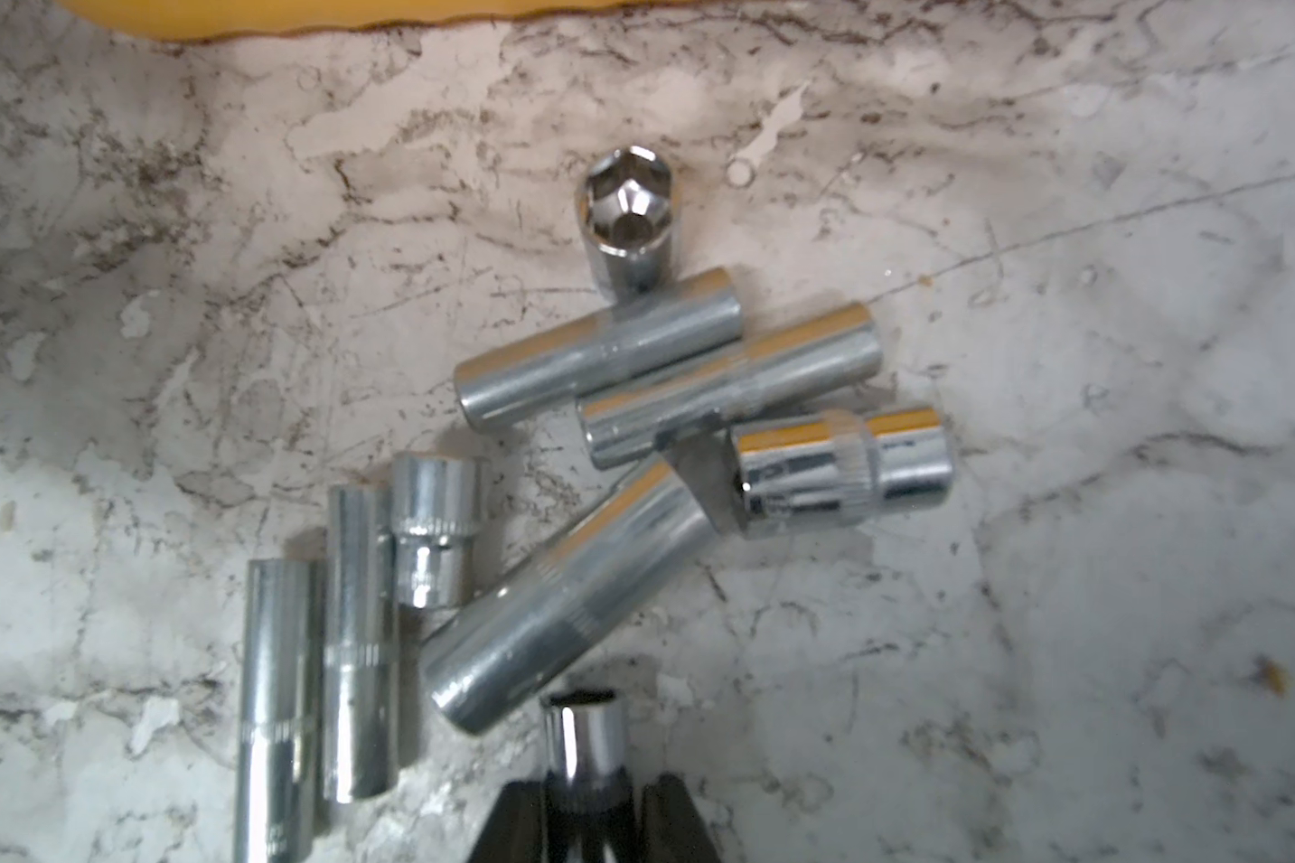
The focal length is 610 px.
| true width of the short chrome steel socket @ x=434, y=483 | 1.4 cm |
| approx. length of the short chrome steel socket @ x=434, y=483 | 2.3 cm |
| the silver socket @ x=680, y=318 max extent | 4.9 cm |
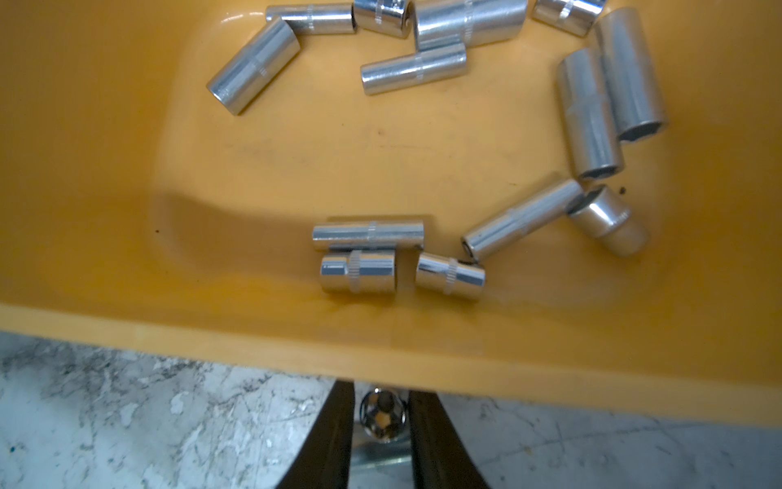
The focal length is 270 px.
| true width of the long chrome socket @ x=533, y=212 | 1.1 cm |
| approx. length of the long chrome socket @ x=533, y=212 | 4.9 cm |
